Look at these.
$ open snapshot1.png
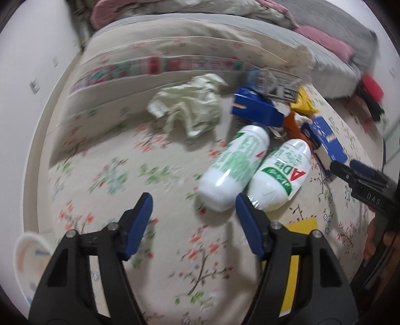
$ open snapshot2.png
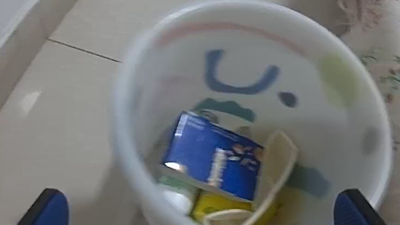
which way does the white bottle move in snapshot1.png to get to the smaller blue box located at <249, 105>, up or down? up
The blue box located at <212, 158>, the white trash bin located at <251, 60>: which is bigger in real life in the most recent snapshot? white trash bin
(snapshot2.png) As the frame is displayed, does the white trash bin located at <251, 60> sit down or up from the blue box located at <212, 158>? up
